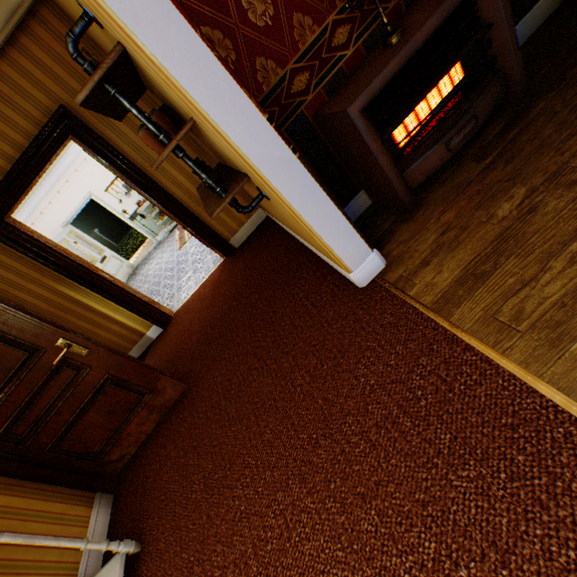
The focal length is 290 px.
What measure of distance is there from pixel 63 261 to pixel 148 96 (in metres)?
2.23

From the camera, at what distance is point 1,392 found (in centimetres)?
230

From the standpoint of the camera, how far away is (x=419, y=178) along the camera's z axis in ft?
7.05

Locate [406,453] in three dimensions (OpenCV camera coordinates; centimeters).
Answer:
(54, 76, 132)

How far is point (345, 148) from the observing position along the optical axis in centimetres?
216

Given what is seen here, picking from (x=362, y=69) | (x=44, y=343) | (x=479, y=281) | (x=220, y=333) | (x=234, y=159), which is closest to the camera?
(x=479, y=281)

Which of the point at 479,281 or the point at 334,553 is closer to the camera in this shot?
the point at 334,553

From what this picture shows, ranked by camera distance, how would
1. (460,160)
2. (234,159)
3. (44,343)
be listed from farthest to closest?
(44,343) → (460,160) → (234,159)

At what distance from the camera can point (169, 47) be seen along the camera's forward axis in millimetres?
1198

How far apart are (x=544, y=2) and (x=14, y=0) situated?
14.9 ft

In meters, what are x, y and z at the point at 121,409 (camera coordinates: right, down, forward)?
(-1.60, 1.16, 2.76)

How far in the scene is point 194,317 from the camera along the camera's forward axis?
3.92 m

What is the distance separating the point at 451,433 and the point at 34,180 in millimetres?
4470

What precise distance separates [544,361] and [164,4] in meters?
2.09

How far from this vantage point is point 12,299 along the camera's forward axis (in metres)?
3.62

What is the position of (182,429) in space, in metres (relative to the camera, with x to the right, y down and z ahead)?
(-0.96, 1.28, 2.62)

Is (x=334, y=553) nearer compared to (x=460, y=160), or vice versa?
(x=334, y=553)

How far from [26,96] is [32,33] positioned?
0.56 metres

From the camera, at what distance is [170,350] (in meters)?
3.83

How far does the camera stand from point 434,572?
1.05 m

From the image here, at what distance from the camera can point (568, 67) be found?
198cm

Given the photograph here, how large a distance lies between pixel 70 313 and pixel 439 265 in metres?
4.47

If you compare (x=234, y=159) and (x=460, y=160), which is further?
(x=460, y=160)
